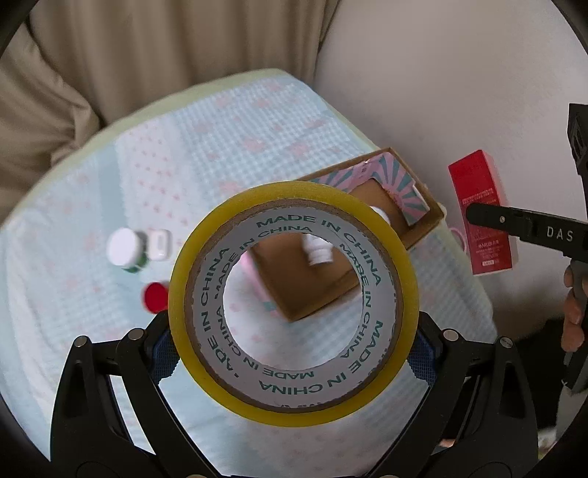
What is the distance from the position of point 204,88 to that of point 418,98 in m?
0.641

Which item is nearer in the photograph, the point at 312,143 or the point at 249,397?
the point at 249,397

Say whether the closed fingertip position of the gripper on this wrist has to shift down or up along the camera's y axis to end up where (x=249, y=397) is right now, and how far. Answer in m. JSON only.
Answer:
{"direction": "down", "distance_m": 0.031}

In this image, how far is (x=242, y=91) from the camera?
0.554 metres

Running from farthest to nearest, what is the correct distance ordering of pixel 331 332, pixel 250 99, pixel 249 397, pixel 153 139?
pixel 250 99 → pixel 153 139 → pixel 331 332 → pixel 249 397

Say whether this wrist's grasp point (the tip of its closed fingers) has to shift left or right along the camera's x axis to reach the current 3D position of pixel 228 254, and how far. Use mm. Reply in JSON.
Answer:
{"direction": "left", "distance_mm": 28}

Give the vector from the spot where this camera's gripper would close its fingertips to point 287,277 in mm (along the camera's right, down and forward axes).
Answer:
(-10, 49, 231)

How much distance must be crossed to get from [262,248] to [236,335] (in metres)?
0.153

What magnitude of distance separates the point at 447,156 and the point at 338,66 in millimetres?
496

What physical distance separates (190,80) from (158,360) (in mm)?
828

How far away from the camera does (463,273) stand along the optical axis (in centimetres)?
38.8

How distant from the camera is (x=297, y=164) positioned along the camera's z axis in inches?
18.26

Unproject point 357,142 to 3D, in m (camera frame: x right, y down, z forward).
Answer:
(0.156, -0.203, 0.511)

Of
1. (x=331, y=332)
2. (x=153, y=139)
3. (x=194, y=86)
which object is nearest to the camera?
(x=331, y=332)

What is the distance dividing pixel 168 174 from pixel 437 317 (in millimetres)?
621

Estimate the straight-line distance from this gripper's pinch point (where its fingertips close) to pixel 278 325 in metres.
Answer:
0.237

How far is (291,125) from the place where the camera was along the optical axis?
1.682 ft

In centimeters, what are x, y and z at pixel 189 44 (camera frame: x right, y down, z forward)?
(-33.4, -57.8, 48.5)

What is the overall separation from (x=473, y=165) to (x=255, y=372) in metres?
0.207

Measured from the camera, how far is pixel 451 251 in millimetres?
411

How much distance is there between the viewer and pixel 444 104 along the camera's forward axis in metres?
0.429

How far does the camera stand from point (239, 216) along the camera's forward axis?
8.2 cm

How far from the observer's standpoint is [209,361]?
72mm

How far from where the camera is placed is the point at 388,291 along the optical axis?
0.084 meters

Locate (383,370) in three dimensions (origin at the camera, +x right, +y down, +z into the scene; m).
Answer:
(0.036, 0.057, 0.071)

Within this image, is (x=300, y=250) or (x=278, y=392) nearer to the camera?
(x=278, y=392)

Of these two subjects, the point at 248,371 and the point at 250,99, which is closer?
the point at 248,371
